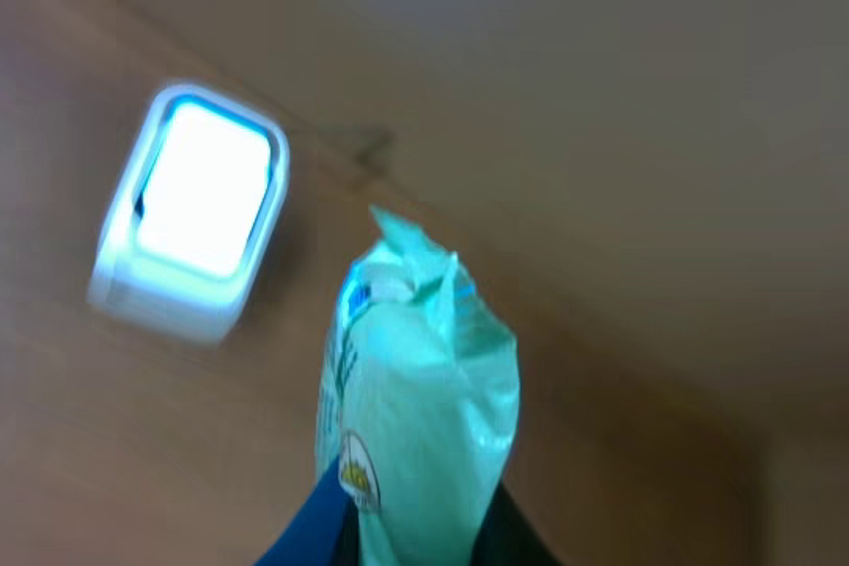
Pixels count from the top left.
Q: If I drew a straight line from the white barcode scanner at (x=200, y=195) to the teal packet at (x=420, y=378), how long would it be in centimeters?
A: Looks like 28.4 cm.
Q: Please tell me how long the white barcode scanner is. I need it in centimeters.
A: It measures roughly 16.2 cm.
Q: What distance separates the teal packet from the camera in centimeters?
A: Maybe 6.9 cm.
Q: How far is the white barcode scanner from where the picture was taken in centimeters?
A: About 31.2 cm from the camera.
